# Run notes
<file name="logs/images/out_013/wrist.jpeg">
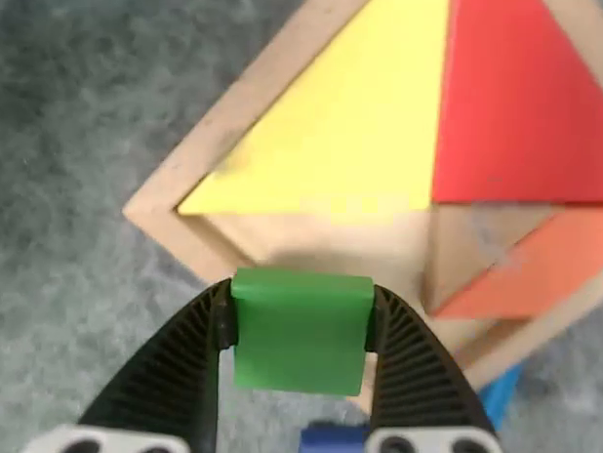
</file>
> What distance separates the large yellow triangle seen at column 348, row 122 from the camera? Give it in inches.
4.7
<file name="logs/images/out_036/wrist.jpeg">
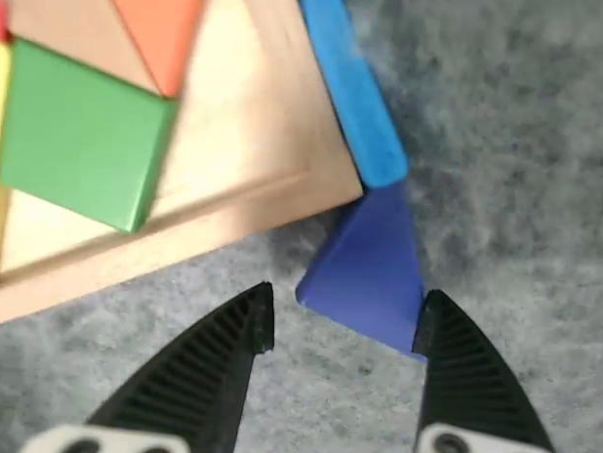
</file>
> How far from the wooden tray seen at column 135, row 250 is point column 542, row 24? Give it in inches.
4.6
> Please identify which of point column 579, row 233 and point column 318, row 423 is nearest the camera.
point column 579, row 233
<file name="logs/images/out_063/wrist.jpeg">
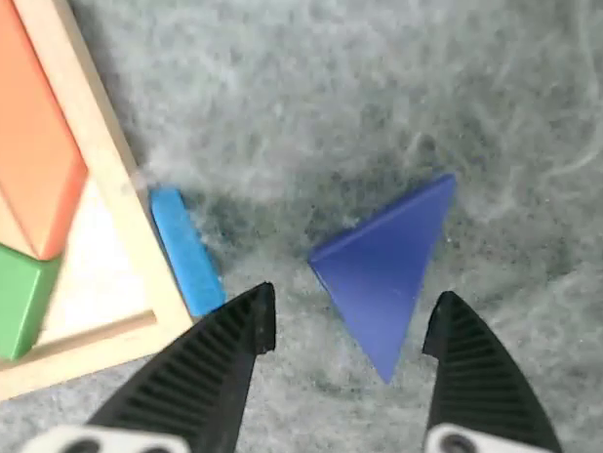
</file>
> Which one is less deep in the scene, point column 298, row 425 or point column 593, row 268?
point column 593, row 268
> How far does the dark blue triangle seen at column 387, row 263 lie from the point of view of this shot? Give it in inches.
5.2
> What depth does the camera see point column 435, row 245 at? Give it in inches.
5.2
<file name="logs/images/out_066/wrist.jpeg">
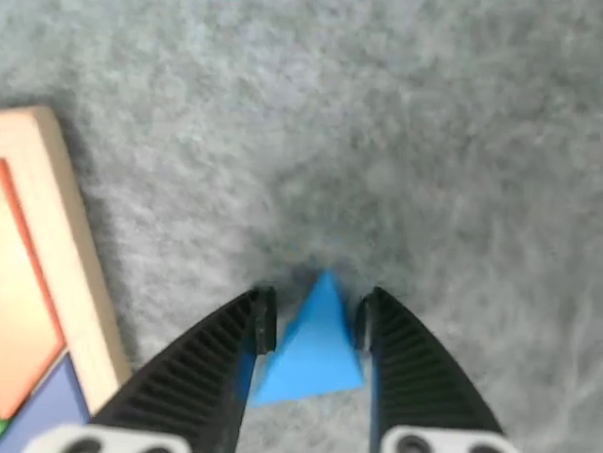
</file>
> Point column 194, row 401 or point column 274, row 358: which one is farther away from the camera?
point column 274, row 358
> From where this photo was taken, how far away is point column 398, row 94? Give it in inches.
3.9
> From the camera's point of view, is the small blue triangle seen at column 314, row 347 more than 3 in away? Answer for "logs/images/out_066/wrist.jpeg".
Yep
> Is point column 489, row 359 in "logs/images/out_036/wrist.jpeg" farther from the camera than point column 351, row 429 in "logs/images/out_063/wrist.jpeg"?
Nope
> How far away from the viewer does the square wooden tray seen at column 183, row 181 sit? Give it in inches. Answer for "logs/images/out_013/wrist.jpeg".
4.9
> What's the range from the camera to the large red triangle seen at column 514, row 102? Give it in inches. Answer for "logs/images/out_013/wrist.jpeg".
4.6
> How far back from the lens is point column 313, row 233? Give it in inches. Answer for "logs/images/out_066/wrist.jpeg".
4.4
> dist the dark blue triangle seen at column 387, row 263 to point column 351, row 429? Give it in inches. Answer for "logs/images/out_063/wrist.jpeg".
2.5
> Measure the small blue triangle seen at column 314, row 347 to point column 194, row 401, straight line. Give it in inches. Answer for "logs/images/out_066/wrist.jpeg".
1.6
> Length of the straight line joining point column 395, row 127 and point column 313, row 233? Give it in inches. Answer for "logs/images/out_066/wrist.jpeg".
1.3
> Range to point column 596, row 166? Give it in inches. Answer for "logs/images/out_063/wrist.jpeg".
4.9
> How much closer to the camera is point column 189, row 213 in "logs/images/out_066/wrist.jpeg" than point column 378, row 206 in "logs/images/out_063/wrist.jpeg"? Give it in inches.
0.8
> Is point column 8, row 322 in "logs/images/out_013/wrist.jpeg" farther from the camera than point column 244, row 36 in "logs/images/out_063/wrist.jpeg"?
Yep
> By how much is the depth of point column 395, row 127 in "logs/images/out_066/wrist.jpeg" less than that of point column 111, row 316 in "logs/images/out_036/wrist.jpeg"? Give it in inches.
1.5
